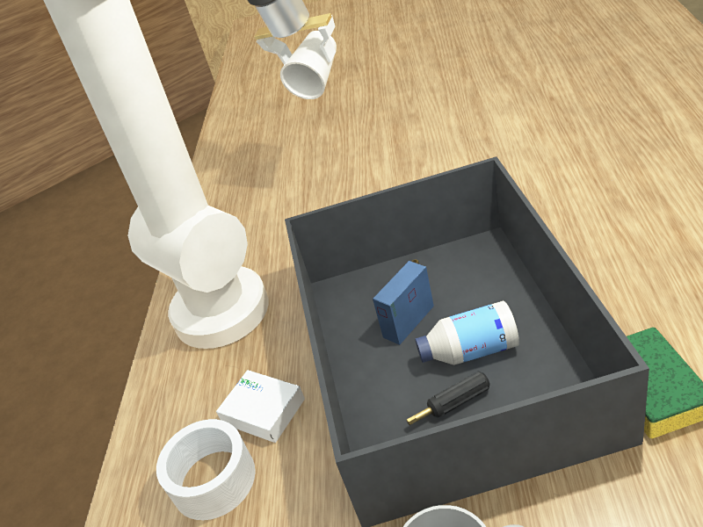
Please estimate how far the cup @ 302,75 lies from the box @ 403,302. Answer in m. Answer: Approx. 0.375 m.
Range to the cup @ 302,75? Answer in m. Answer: Approx. 1.011 m.
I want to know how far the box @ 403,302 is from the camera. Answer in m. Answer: Approx. 0.869 m.
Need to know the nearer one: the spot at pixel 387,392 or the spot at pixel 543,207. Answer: The spot at pixel 387,392.
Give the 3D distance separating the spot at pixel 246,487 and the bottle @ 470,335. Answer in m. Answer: Approx. 0.304 m.
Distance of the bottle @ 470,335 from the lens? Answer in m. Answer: Approx. 0.813 m.
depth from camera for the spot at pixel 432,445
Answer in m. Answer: Approx. 0.653 m.
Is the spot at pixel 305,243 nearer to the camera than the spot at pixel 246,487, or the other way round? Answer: The spot at pixel 246,487.
